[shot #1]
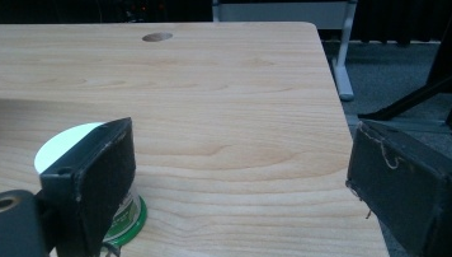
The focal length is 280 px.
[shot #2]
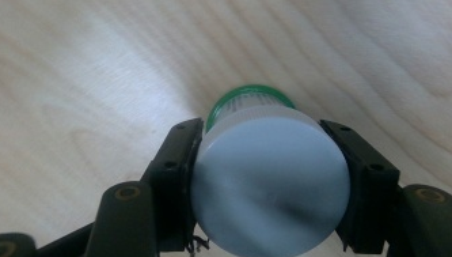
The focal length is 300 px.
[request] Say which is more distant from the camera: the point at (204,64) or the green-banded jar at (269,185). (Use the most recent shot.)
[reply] The point at (204,64)
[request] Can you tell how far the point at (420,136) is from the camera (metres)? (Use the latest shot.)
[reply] 0.125m
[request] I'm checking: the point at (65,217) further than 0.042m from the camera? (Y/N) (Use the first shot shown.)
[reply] Y
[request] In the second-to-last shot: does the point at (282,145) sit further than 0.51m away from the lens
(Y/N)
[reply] N
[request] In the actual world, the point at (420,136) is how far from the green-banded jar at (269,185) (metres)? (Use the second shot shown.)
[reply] 0.088m
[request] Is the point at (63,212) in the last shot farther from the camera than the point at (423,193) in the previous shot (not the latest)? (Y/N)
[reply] Y
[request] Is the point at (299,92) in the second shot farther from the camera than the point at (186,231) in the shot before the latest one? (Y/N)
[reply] N
